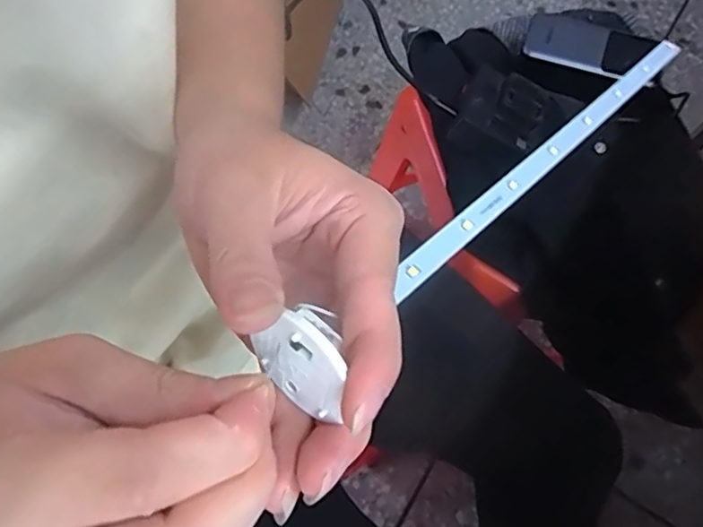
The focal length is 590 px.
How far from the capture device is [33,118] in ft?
0.804

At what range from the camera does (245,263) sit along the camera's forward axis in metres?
0.160

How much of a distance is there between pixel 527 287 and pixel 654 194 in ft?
0.467

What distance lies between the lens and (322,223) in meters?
0.191

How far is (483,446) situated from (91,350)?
0.460m

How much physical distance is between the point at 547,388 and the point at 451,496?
46.4 centimetres

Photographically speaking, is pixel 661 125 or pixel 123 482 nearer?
pixel 123 482

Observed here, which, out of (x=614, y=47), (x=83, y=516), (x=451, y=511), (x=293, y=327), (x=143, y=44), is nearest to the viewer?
(x=83, y=516)

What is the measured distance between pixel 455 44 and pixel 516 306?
0.924ft

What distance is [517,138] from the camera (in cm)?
50.7

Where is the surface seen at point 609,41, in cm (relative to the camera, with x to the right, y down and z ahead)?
(24.5, -21.1, 56.0)

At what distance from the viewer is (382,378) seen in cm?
14.9

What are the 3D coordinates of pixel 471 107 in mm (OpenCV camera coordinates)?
(104, -136, 512)

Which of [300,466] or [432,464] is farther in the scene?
[432,464]

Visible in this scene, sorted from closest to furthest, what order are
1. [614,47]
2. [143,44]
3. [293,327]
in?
[293,327], [143,44], [614,47]

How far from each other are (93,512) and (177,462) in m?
0.020

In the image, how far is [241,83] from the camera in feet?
0.780

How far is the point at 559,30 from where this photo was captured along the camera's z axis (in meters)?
0.569

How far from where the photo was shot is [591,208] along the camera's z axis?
0.524 m

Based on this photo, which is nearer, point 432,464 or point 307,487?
point 307,487

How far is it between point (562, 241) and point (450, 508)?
57.4 centimetres

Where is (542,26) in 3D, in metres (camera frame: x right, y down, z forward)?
(0.187, -0.232, 0.576)

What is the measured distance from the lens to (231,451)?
0.454 ft
